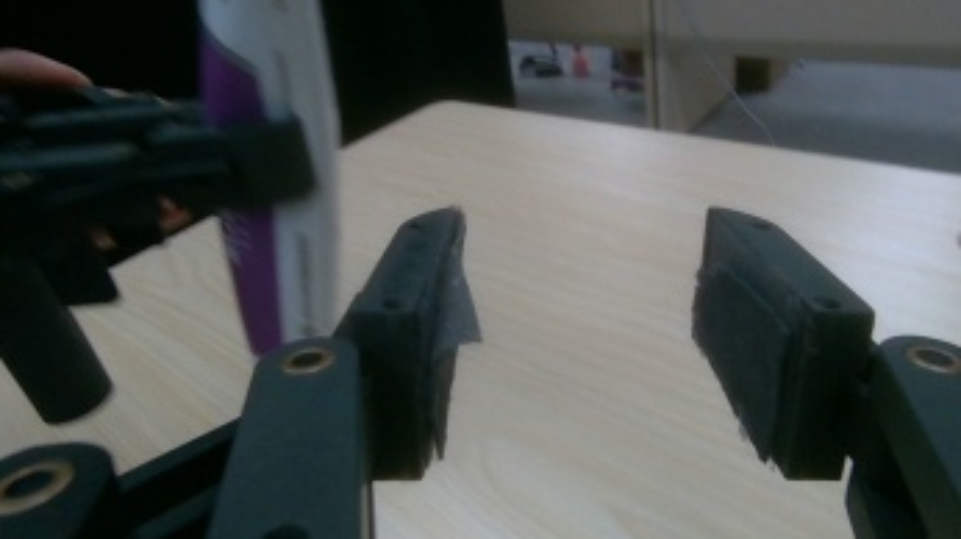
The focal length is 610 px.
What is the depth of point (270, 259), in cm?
18.6
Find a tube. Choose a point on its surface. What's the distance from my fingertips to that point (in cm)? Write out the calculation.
Where the fingertips would meet: pixel (575, 249), depth ≈ 11.2 cm
Tube: pixel (265, 101), depth ≈ 16.4 cm
Ahead = object depth - fingertip depth = 16.4 - 11.2 = 5.2 cm
Right of the fingertips ≈ -8.0 cm
Down from the fingertips ≈ -3.7 cm
Total distance = √(ahead² + right² + down²) = √(5.2² + (-8.0)² + (-3.7)²) = 10.2 cm
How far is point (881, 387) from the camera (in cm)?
6.6
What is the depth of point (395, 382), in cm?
7.2
